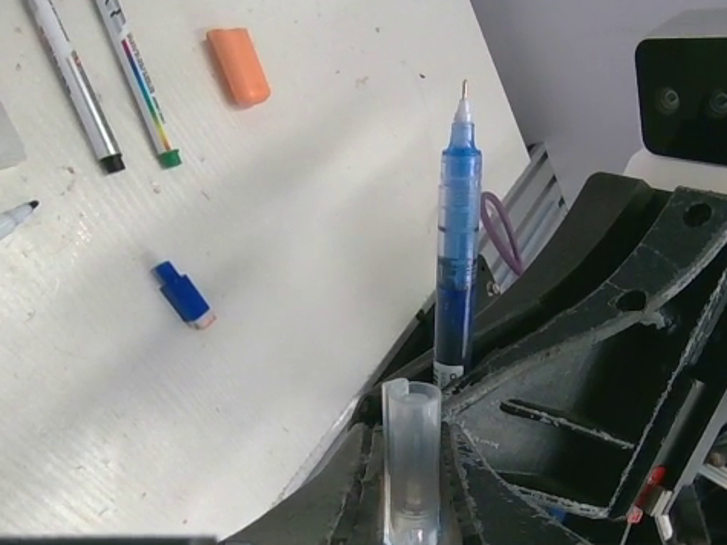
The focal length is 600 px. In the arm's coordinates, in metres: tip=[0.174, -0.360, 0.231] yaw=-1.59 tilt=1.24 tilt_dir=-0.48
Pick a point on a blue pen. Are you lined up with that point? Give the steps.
Blue pen: pixel (459, 215)
Spot straight below the gripper: (63, 436)
Offset right in the image ≈ -0.009 m, ignoring height (the point only appears right of the landing spot because of the viewpoint)
Offset up in the image ≈ 0.050 m
Image right, in the arm's axes = (cos(yaw), sin(yaw)) = (cos(-1.59), sin(-1.59)) = (-0.019, -1.000)
Image up, in the arm's axes = (-sin(yaw), cos(yaw)) = (1.000, -0.019)
Move = offset right × image right + offset up × image up = -0.009 × (-0.019, -1.000) + 0.050 × (1.000, -0.019) = (0.050, 0.008) m
Goal = tip + move = (0.174, -0.360) + (0.050, 0.008) = (0.224, -0.352) m
Distance to move = √(0.050² + 0.008²) = 0.051 m
Lined up (within 0.02 m)? 0.051 ≥ 0.02, so no
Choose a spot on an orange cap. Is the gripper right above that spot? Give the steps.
Orange cap: pixel (234, 51)
Spot straight below the gripper: (63, 436)
Offset right in the image ≈ 0.063 m
Offset up in the image ≈ 0.220 m
Image right, in the arm's axes = (cos(yaw), sin(yaw)) = (cos(-1.59), sin(-1.59)) = (-0.019, -1.000)
Image up, in the arm's axes = (-sin(yaw), cos(yaw)) = (1.000, -0.019)
Move = offset right × image right + offset up × image up = 0.063 × (-0.019, -1.000) + 0.220 × (1.000, -0.019) = (0.219, -0.067) m
Goal = tip + move = (0.174, -0.360) + (0.219, -0.067) = (0.393, -0.427) m
Distance to move = √(0.219² + (-0.067)²) = 0.229 m
Lined up (within 0.02 m)? 0.229 ≥ 0.02, so no
